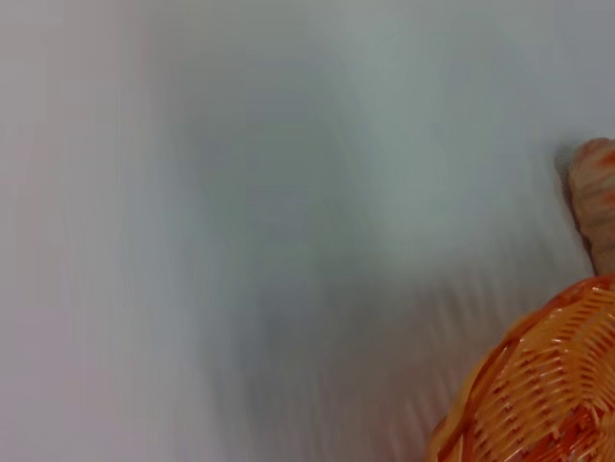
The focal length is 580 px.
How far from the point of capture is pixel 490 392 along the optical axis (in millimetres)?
214

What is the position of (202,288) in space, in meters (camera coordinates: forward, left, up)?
(0.199, 0.033, -0.018)

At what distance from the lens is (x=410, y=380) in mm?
234

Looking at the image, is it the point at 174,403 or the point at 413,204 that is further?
the point at 413,204

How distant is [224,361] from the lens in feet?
0.642

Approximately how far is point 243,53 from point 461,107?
0.123 metres

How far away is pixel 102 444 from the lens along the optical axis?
17.0 cm

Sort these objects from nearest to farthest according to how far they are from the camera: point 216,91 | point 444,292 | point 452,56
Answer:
point 216,91
point 444,292
point 452,56

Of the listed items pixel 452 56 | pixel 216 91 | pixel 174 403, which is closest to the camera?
pixel 174 403

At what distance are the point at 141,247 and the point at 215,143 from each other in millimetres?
50

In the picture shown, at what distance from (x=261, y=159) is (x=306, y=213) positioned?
27mm

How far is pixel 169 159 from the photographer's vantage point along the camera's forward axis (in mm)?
206

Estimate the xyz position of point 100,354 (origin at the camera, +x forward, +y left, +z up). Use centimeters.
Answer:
(17.6, 6.0, -3.6)

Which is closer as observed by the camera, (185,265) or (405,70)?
(185,265)

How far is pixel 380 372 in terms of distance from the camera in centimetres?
22.8

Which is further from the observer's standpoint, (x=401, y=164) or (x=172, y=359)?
(x=401, y=164)

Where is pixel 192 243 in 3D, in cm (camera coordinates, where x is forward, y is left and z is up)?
(20.1, 3.7, -0.3)

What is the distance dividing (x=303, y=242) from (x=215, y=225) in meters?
0.036

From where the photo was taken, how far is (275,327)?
0.209 meters

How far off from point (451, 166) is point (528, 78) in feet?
0.326

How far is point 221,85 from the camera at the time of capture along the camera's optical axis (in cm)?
22.6

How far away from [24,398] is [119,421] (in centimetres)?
2.7

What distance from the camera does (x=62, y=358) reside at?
171mm
